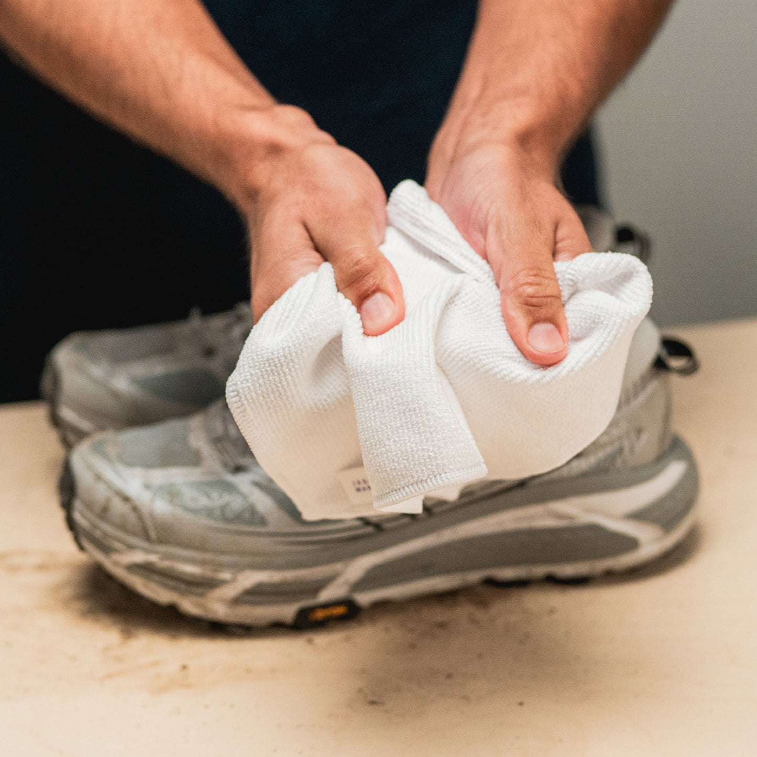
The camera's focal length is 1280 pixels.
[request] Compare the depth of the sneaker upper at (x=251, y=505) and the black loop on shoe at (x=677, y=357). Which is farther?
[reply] black loop on shoe
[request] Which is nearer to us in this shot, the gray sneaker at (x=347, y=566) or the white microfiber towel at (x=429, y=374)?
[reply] white microfiber towel
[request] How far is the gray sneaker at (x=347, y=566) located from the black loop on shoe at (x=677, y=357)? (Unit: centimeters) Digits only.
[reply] 22.3
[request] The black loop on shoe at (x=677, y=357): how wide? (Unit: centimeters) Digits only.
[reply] 1.7
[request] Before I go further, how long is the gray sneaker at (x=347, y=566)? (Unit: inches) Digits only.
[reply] 11.6
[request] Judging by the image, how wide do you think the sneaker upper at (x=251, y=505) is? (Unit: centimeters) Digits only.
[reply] 8.1
